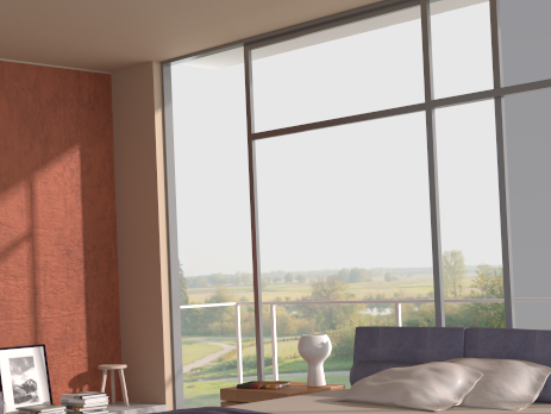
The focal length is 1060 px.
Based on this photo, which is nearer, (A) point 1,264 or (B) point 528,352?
(B) point 528,352

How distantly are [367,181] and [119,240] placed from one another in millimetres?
17545

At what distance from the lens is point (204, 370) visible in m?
25.5

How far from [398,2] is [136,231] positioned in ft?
10.2

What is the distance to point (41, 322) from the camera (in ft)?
28.1

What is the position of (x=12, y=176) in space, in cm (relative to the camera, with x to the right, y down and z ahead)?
(-214, -25, 847)

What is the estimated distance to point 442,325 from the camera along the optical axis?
696 cm

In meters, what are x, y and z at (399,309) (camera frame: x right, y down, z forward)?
(0.95, 0.79, 8.17)

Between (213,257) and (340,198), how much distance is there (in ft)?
11.4

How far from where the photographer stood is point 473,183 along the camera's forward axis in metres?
26.6

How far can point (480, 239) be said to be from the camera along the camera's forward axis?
2656 centimetres

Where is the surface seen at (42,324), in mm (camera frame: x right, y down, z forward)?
(-1921, 966, 8571)

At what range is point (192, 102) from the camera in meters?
25.9

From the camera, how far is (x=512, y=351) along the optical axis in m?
6.10

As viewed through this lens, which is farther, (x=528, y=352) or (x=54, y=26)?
(x=54, y=26)

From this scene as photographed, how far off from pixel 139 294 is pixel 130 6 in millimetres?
2817

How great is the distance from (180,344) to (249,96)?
85.6 inches

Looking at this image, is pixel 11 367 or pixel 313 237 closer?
pixel 11 367

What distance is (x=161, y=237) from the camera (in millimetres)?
8811

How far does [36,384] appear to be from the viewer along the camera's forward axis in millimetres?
8403

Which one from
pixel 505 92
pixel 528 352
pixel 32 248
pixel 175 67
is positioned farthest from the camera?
pixel 175 67

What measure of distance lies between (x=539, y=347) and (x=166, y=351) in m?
3.68

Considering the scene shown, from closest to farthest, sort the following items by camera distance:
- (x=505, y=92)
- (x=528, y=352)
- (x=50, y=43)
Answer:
(x=528, y=352) → (x=505, y=92) → (x=50, y=43)
